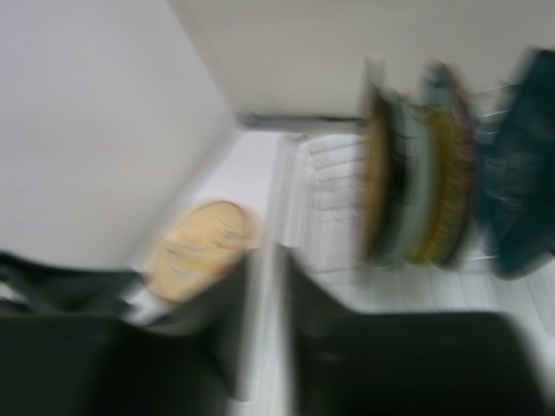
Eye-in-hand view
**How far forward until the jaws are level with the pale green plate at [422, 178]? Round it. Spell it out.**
Thirteen centimetres.

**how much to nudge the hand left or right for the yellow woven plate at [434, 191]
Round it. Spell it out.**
Right sixteen centimetres.

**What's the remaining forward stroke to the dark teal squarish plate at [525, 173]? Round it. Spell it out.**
Fifteen centimetres.

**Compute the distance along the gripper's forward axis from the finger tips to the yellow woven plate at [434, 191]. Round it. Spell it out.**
Fourteen centimetres.

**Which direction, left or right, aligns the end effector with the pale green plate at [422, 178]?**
Right.

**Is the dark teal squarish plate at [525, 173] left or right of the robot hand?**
Right.

